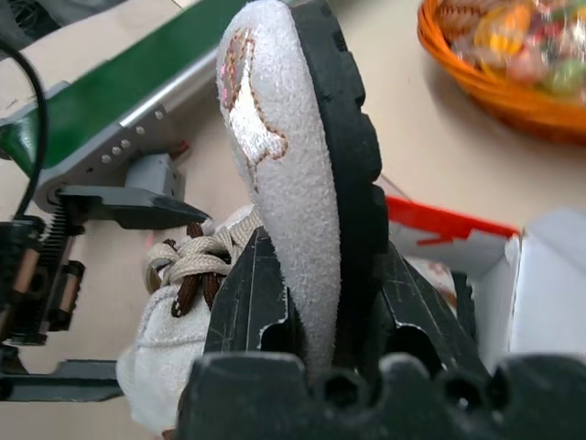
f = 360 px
Question: Find a black sole. Give the pixel, then the depth in cm.
Answer: (343, 156), 6.4 cm

